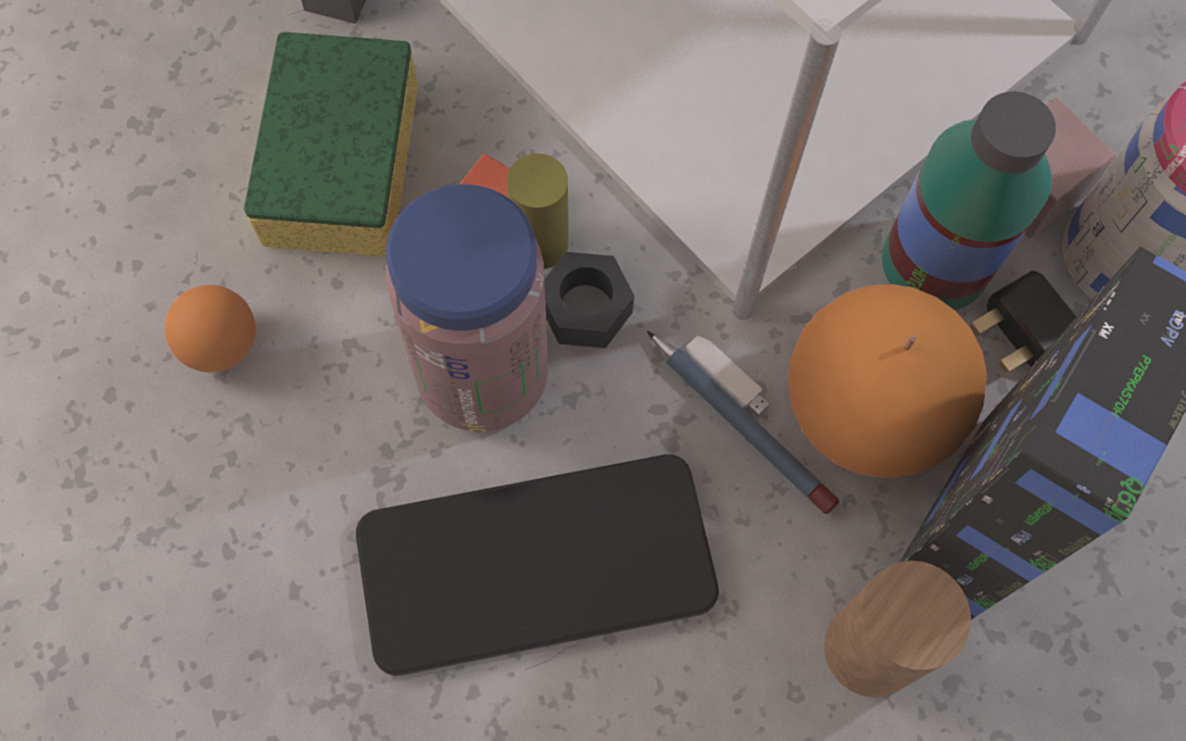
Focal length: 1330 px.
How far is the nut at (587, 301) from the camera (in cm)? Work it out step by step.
True size ≈ 4.3 cm
Edges: (584, 346), (592, 254)
Size in pixels = √((592 - 584)² + (346 - 254)²) = 92 px
Distance = focal length × true size / size in pixels = 1330 × 4.3 / 92 = 62.2 cm
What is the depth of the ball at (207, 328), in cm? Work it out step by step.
True size ≈ 3.8 cm
Edges: (165, 328), (255, 328)
Size in pixels = 255 - 165 = 90 px
Distance = focal length × true size / size in pixels = 1330 × 3.8 / 90 = 56.2 cm
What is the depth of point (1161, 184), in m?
0.543
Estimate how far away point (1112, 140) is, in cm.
66.7
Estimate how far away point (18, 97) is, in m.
0.665
